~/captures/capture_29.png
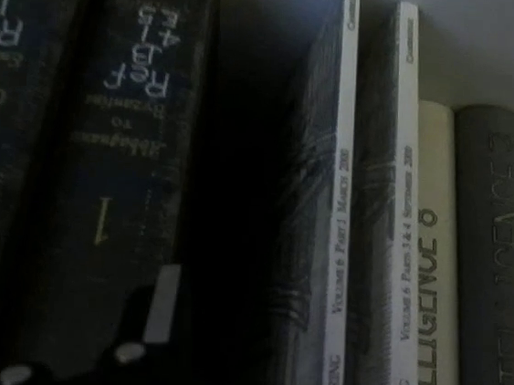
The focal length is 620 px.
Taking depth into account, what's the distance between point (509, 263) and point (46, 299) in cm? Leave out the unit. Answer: 19.9
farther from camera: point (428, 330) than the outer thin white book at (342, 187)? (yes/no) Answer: Yes
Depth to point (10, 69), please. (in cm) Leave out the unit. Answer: 19.4
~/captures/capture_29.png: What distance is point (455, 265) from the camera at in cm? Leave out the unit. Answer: 28.0
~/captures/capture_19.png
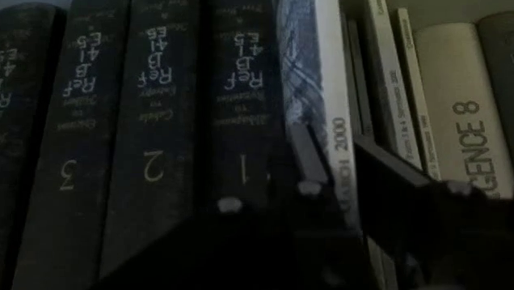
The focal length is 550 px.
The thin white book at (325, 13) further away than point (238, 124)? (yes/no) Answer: No
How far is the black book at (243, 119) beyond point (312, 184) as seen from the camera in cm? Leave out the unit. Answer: 16.8
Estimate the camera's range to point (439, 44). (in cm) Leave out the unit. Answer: 37.1
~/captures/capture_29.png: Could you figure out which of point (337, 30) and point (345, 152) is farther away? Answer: point (337, 30)
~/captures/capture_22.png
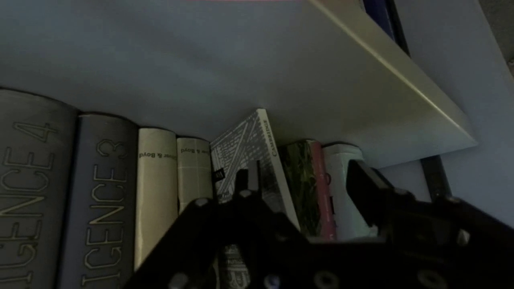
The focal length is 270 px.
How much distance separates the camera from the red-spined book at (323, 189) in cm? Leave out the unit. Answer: 20.4
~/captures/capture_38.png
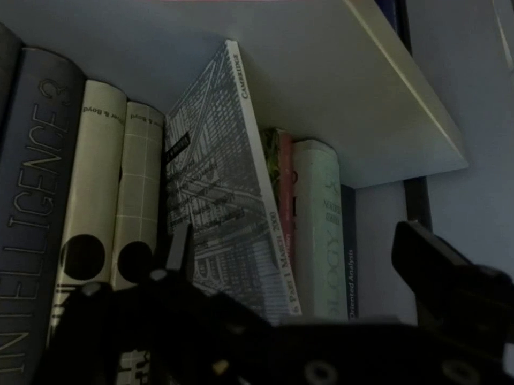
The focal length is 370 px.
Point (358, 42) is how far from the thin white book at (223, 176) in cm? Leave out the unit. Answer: 8.8
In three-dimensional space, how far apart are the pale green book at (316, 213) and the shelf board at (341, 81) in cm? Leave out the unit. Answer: 8.5
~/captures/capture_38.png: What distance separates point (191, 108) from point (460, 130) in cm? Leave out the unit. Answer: 22.1
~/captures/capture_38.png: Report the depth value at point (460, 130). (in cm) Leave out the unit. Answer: 30.6
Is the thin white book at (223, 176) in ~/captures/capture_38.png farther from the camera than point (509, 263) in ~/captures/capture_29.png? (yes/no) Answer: No
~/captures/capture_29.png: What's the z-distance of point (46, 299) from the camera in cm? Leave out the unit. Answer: 17.6
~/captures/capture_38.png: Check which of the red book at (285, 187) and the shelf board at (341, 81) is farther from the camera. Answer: red book
